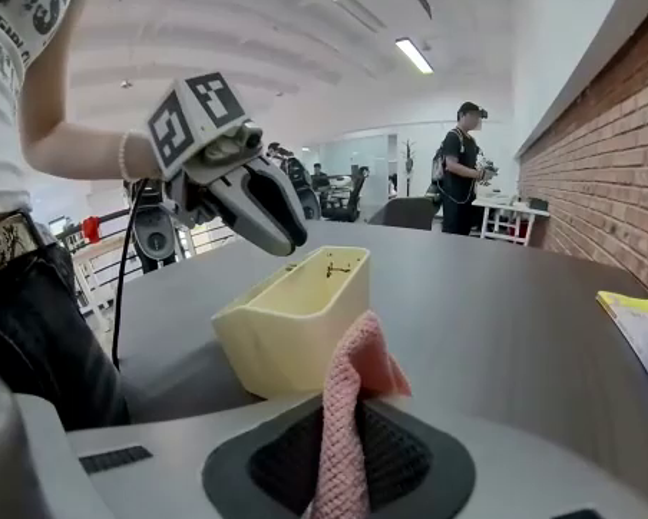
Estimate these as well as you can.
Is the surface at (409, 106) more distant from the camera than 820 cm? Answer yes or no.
No
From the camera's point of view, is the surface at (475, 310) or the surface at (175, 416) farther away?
The surface at (475, 310)
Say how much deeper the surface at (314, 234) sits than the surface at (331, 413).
67.8 cm
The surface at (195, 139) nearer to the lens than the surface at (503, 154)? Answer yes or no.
Yes
